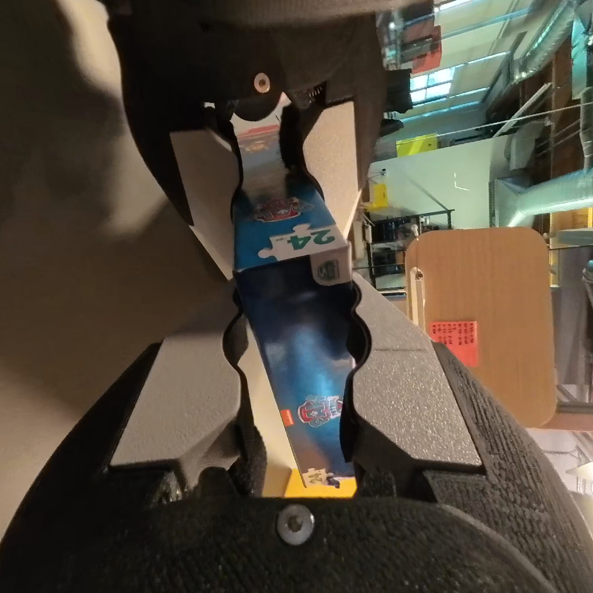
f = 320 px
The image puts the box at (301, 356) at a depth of 13cm.
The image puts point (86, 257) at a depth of 16cm.
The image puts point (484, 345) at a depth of 53cm.
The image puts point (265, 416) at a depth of 33cm.
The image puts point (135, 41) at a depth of 10cm.
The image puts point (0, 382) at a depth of 12cm.
